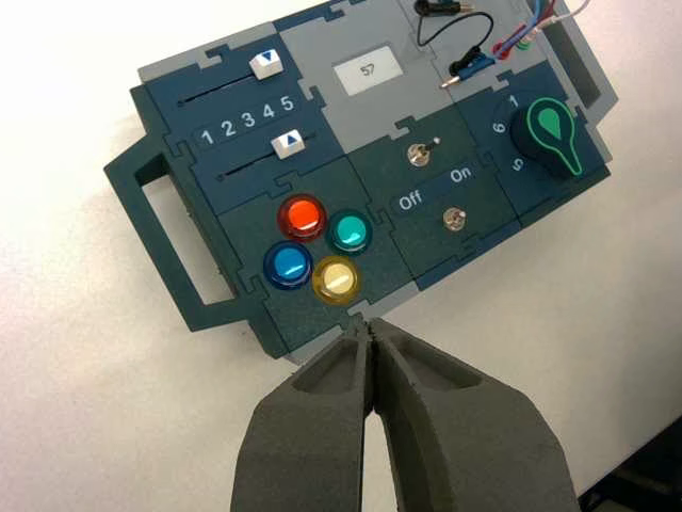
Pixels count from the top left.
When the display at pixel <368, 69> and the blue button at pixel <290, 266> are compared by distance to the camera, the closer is the blue button.
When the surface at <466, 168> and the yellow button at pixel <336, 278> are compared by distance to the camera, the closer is the yellow button at pixel <336, 278>.
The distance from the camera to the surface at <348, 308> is 31 cm.
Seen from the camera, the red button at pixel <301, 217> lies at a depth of 30 cm.
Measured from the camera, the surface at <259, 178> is 31 cm away.
